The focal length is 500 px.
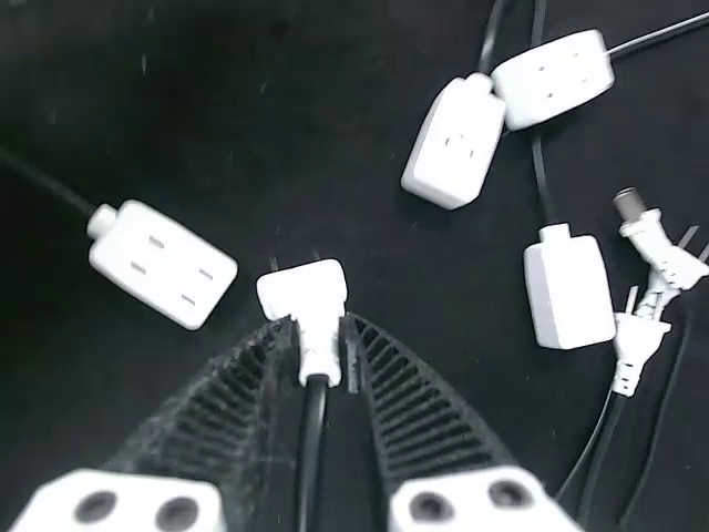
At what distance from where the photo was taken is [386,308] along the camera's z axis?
0.741 ft

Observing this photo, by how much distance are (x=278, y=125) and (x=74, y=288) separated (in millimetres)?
104

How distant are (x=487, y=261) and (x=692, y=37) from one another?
0.163 meters

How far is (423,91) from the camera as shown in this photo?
0.227 m

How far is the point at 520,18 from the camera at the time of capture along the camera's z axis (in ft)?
0.777

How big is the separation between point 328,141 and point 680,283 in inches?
7.25

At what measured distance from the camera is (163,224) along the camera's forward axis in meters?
0.188

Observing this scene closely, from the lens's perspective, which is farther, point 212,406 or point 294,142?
point 294,142

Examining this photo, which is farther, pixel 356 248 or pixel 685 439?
pixel 685 439

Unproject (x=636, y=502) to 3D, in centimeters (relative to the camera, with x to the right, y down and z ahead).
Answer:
(14.8, 12.5, 25.9)

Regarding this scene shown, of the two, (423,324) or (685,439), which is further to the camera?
(685,439)

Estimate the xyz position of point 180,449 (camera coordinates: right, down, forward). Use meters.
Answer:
(-0.028, 0.032, 0.085)

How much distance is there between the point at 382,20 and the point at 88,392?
198mm

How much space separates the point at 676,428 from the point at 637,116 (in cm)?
16.2

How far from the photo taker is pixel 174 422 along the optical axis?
0.089 m

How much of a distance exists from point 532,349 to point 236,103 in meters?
0.176

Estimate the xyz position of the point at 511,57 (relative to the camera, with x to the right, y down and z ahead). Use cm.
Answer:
(7.6, -9.5, 23.6)

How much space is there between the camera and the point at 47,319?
197 millimetres

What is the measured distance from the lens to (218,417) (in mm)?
93

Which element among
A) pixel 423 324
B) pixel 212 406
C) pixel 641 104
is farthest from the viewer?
pixel 641 104

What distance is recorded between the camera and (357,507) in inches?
8.89

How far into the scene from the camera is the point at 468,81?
0.718 feet

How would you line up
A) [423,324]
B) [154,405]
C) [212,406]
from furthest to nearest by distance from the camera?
[423,324] > [154,405] > [212,406]
